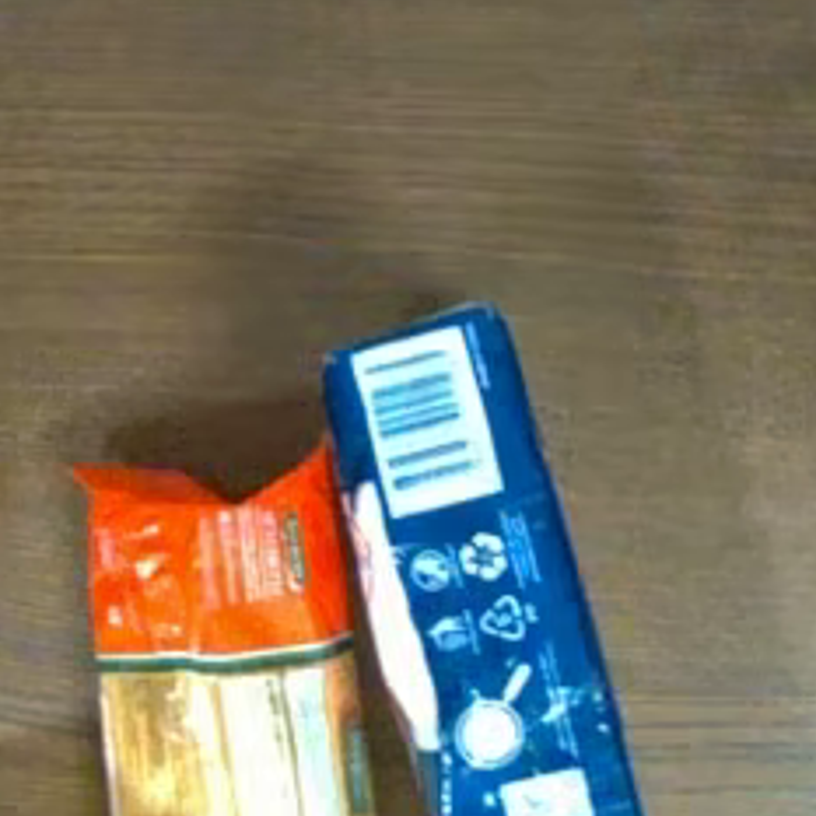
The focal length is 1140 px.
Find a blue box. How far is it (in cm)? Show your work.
Pixel: (485, 628)
Edges: (404, 725), (604, 670)
Apparent size = sqrt((604 - 404)**2 + (725 - 670)**2) = 207 px
Actual size ~ 5.5 cm
Depth = focal length * actual size / apparent size = 1140 * 5.5 / 207 = 30.3 cm
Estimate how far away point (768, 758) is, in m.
0.366
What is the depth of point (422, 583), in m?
0.302
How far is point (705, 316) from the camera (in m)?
0.378
